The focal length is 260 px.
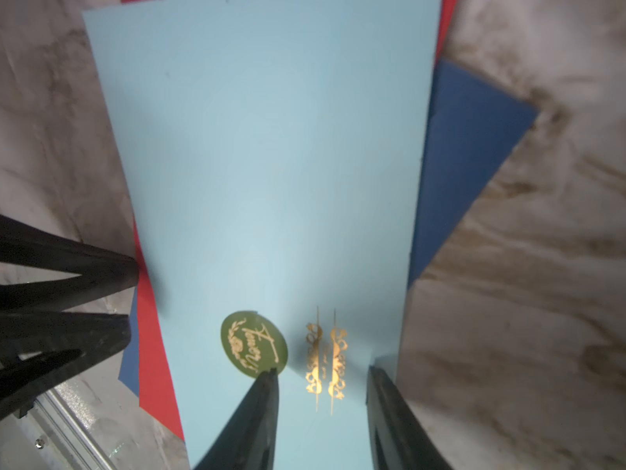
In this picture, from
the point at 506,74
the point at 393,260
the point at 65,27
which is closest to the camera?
the point at 506,74

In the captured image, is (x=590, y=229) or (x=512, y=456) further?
(x=512, y=456)

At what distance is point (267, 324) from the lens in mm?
105

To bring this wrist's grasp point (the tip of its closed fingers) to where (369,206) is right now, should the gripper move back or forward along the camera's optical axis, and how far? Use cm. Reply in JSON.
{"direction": "back", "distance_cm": 1.7}

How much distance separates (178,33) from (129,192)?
0.230ft

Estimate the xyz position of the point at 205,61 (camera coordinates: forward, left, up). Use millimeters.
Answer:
(87, 35, 53)

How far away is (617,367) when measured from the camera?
0.063 m

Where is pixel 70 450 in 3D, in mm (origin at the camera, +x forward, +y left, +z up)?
(265, 235, -194)

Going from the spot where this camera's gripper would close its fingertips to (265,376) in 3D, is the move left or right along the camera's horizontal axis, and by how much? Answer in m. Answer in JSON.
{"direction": "left", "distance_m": 0.020}

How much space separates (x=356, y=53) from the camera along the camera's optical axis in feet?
0.224

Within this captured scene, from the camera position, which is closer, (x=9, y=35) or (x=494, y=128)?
(x=494, y=128)

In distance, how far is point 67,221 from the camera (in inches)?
6.17

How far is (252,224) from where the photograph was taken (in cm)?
9.6

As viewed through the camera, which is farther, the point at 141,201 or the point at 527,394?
the point at 141,201

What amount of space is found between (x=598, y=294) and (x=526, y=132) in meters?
0.040

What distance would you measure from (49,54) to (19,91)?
38 mm

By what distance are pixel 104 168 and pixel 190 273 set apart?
0.217 ft

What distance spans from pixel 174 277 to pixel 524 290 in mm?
132

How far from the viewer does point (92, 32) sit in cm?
10.9

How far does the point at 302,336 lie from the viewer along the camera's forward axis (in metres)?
0.100

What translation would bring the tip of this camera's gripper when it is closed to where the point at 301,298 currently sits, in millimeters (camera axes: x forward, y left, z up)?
(0, 8, 29)

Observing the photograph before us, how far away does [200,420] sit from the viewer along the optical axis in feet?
0.485

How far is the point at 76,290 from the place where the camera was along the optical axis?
4.83 inches

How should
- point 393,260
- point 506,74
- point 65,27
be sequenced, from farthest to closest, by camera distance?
point 65,27 → point 393,260 → point 506,74

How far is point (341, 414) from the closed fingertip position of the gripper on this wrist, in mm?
18

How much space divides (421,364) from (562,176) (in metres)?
0.063

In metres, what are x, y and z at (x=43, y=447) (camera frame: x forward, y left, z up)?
(0.273, 0.268, -0.197)
